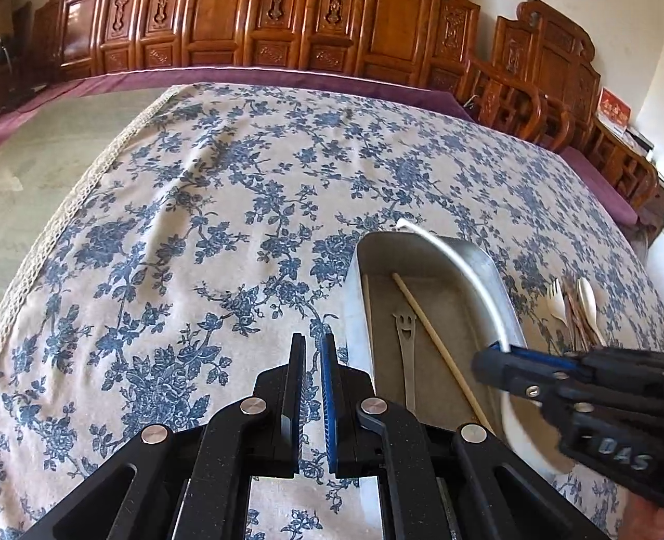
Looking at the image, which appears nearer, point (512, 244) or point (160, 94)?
point (512, 244)

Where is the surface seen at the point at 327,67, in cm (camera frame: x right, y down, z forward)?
(-0.6, -79.2, 107.3)

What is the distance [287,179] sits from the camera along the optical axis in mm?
355

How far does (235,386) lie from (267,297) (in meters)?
0.077

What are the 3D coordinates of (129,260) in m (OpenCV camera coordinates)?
(-0.181, -0.007, 0.246)

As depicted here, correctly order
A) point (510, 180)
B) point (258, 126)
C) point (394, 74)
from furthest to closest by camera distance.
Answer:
point (394, 74) → point (510, 180) → point (258, 126)

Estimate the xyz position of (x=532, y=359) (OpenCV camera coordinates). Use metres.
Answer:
(0.099, 0.044, 0.130)

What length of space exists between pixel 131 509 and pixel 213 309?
7.91 inches

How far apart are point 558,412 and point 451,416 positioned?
132 millimetres

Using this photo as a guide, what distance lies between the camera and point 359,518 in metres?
0.154

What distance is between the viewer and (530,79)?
3.500 feet

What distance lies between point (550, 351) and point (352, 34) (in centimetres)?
123.6

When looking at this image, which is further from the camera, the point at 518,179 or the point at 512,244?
the point at 518,179

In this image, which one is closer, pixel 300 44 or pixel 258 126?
pixel 258 126

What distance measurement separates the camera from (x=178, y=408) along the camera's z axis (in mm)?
181

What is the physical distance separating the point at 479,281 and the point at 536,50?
149.0 centimetres

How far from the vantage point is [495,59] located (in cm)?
103.7

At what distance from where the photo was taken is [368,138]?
18.46 inches

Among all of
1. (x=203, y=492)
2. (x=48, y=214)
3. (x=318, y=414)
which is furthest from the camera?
(x=48, y=214)

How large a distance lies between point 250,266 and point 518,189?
456 mm

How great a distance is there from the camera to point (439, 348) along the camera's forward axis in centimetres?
24.2

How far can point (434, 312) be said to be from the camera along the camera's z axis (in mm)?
266

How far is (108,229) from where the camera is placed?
0.266 meters
